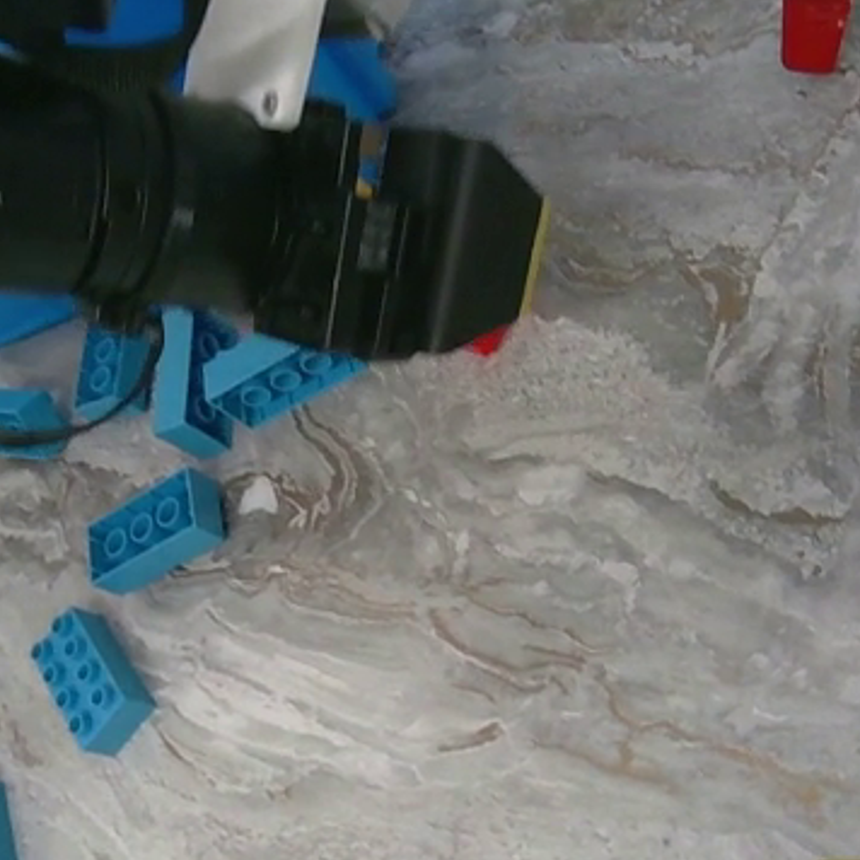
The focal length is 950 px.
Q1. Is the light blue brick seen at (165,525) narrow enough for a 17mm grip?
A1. No

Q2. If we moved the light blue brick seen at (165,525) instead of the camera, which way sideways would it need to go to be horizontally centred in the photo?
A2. Right

